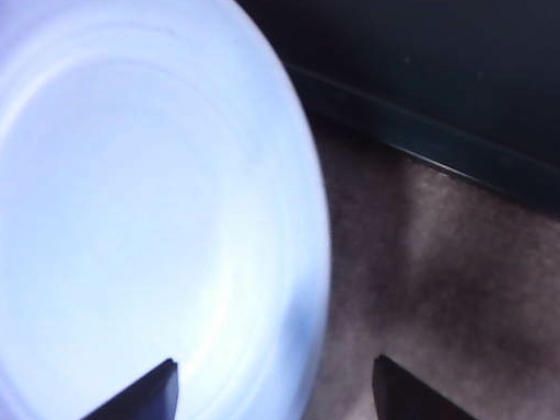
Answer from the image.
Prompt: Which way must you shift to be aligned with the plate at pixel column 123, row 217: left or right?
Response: Left.

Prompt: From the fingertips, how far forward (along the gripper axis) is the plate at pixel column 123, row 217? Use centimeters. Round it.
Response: ~7 centimeters.

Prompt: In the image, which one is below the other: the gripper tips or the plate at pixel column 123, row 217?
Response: The gripper tips.

